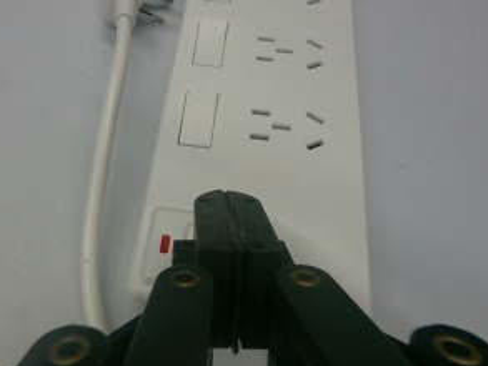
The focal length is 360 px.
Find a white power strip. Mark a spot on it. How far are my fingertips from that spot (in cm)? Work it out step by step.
Where the fingertips would meet: at (221, 227), depth: about 11.2 cm
White power strip: at (260, 127), depth: about 15.1 cm
Ahead = object depth - fingertip depth = 15.1 - 11.2 = 3.9 cm
Right of the fingertips: about 2.0 cm
Down from the fingertips: about -3.9 cm
Straight-line distance = sqrt(ahead^2 + right^2 + down^2) = sqrt(3.9^2 + 2.0^2 + (-3.9)^2) = 5.9 cm
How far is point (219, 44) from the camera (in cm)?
16.9
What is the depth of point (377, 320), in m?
0.144
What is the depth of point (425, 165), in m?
0.173
